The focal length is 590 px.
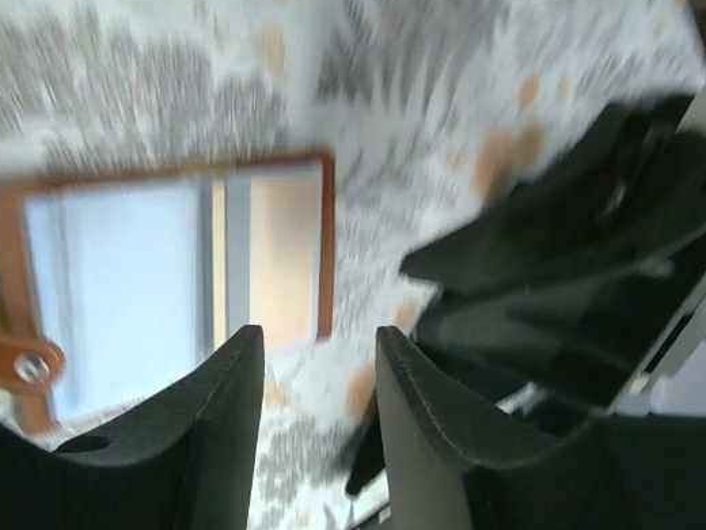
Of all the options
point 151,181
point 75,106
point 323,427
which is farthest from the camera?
point 323,427

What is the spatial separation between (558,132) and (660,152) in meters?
0.20

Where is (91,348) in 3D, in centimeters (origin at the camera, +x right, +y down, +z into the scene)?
(-10.5, 3.3, 22.9)

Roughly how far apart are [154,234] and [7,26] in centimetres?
8.8

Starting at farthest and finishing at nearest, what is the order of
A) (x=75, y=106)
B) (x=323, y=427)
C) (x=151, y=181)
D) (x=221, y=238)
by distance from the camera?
(x=323, y=427) > (x=221, y=238) > (x=151, y=181) > (x=75, y=106)

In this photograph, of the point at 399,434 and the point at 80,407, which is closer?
the point at 399,434

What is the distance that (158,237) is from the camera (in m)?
0.23

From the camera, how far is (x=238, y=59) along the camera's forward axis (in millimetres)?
247

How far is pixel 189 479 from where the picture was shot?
0.227 feet

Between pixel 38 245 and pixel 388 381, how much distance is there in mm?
152

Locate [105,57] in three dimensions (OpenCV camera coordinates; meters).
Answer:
(-0.092, -0.077, 0.210)

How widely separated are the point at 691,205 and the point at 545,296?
57 mm

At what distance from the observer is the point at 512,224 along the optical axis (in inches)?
10.16

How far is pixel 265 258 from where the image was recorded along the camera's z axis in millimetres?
274

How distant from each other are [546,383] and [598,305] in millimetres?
37

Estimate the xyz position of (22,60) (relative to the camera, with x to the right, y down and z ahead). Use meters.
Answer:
(-0.113, -0.070, 0.193)

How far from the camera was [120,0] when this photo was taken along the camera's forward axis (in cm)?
20.8

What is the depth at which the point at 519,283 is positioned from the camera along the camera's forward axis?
0.22 meters

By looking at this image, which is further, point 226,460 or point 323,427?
point 323,427

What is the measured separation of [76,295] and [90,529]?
0.625 feet

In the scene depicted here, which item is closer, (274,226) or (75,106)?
(75,106)

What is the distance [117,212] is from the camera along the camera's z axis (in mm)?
221

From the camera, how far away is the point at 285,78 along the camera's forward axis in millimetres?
266
